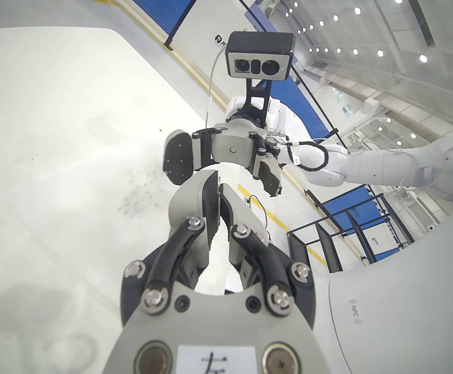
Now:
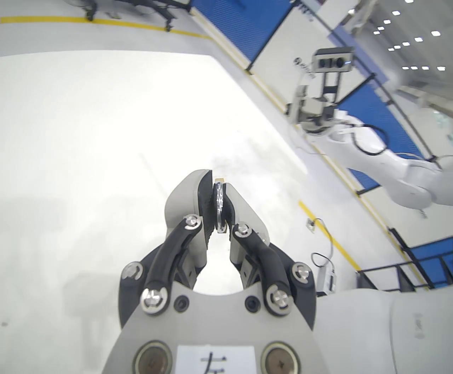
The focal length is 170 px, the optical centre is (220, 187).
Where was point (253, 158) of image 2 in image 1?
hidden
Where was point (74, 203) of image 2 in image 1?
out of view
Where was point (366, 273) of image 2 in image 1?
[293, 233]
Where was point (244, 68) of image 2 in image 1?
[163, 42]
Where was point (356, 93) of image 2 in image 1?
hidden
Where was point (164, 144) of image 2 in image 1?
[46, 176]
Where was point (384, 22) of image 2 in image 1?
[294, 4]
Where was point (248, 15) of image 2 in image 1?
out of view
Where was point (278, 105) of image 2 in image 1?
[203, 85]
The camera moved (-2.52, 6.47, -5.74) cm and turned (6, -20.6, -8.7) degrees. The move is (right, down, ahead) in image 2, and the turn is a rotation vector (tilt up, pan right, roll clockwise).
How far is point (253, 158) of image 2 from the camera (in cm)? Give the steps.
Same point in image 1: hidden, so can't triangulate
Estimated depth ≈ 47.0 cm
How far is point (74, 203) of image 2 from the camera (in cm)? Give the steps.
Same point in image 1: out of view, so can't triangulate
Estimated depth ≈ 20.2 cm
